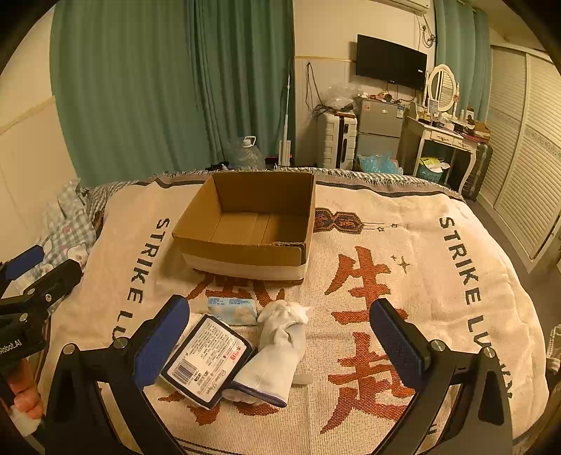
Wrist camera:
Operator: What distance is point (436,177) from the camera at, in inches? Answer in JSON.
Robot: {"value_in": 64.2}
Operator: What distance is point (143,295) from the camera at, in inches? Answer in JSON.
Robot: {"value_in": 14.6}
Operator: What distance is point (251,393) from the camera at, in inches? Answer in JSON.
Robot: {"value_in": 7.3}
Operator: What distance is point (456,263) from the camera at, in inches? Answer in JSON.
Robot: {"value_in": 13.7}
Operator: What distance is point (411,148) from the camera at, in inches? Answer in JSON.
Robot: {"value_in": 65.6}
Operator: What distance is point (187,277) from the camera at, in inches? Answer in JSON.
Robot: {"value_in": 15.4}
